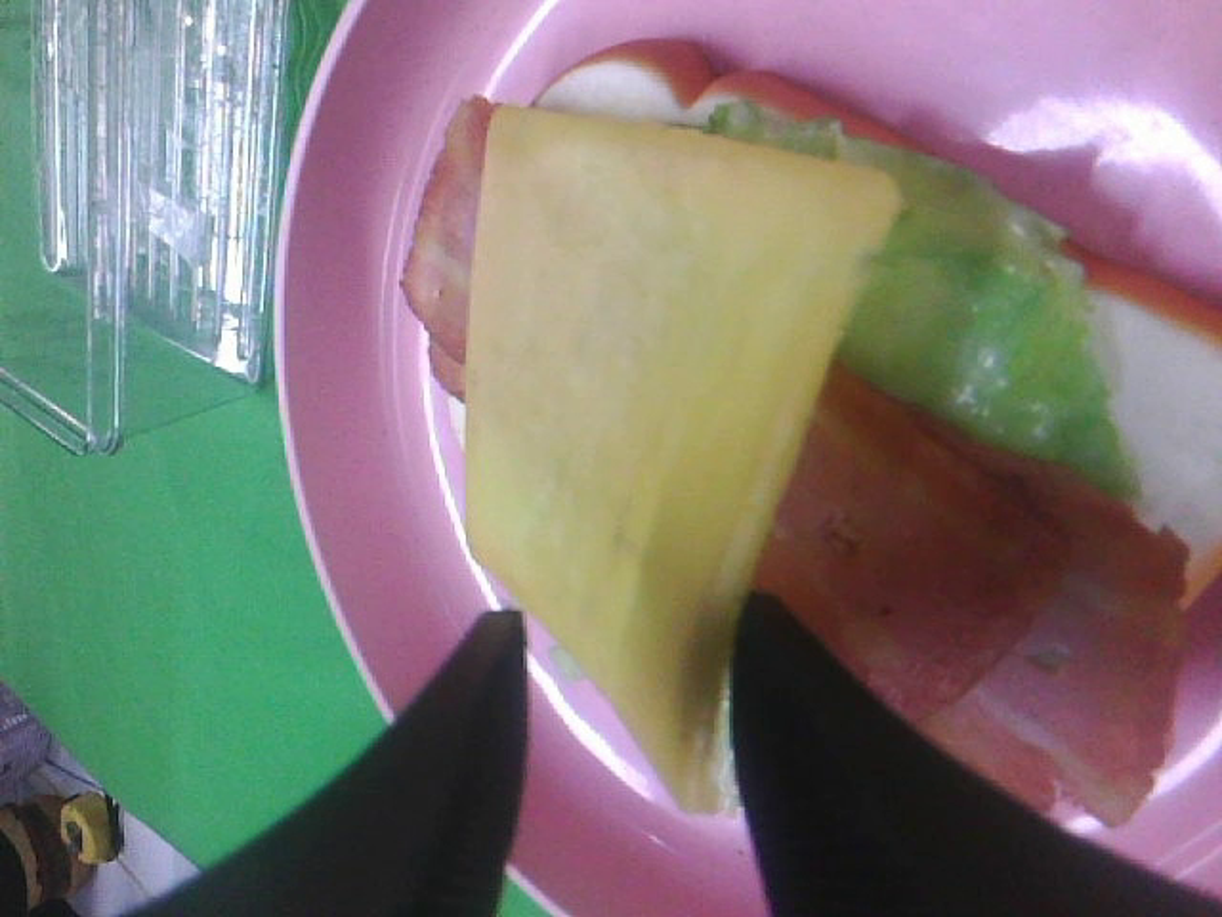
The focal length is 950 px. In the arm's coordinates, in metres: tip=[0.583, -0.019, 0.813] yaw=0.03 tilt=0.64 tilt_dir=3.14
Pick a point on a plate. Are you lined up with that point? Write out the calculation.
Plate: at (1028, 86)
Spot straight below the gripper: (642, 647)
Gap right in the picture ≈ 0.023 m
Gap up in the picture ≈ 0.069 m
Picture right, in the arm's axes = (cos(yaw), sin(yaw)) = (cos(0.03), sin(0.03)) = (1.000, 0.030)
Picture up, in the arm's axes = (-sin(yaw), cos(yaw)) = (-0.030, 1.000)
Move = gap right × picture right + gap up × picture up = 0.023 × (1.000, 0.030) + 0.069 × (-0.030, 1.000) = (0.021, 0.070) m
Target = tip + move = (0.583, -0.019) + (0.021, 0.070) = (0.604, 0.051) m
Length of the move = √(0.021² + 0.070²) = 0.073 m
Lined up (within 0.02 m)? 0.073 ≥ 0.02, so no
